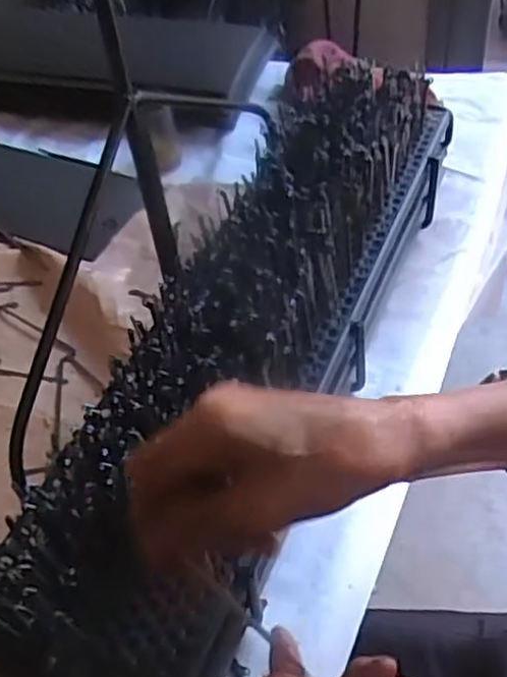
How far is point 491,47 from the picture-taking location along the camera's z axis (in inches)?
96.83

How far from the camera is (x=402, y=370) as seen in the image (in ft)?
2.008

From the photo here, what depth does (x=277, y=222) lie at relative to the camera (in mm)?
540

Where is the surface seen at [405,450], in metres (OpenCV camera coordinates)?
(0.067, 0.049, 0.309)

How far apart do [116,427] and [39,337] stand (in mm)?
303

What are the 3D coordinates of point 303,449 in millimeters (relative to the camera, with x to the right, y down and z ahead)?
(21, 47, 302)

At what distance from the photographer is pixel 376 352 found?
61.6 centimetres

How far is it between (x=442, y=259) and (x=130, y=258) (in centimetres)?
31.5

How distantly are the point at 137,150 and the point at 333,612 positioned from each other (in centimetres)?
34.0

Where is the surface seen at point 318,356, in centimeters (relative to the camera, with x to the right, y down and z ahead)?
(4.6, 1.4, 51.6)

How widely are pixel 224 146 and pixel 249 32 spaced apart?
236 millimetres

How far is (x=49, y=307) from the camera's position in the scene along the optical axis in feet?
2.360

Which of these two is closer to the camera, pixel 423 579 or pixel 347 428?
pixel 347 428

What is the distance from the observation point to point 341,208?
0.553m

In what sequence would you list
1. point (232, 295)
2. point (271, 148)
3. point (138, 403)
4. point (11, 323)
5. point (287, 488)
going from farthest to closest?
point (11, 323) > point (271, 148) > point (232, 295) > point (138, 403) > point (287, 488)

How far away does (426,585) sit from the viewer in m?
1.122

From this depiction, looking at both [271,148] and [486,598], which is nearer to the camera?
[271,148]

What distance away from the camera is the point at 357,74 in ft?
2.302

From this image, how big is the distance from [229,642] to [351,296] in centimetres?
27.4

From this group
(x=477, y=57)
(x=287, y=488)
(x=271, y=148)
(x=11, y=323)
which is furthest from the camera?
(x=477, y=57)

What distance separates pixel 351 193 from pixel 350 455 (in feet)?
1.047

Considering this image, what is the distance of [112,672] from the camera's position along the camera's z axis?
375mm
